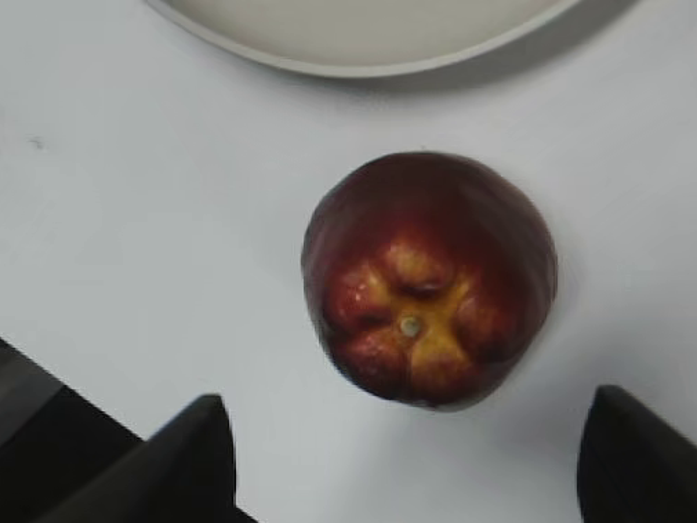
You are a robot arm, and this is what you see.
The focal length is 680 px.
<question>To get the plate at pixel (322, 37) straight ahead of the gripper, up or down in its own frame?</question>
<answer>Go up.</answer>
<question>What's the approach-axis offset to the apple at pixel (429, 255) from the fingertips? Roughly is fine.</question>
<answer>Something like 4 centimetres.</answer>
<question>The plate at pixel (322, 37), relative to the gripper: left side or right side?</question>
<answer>It's left for the plate at pixel (322, 37).</answer>
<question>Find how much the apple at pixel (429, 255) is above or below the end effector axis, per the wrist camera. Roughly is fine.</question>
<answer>Move 2 centimetres up.</answer>
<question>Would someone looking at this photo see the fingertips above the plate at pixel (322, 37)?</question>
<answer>No.</answer>
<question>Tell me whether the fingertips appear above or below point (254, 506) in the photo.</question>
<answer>The fingertips appear above point (254, 506) in the photo.</answer>
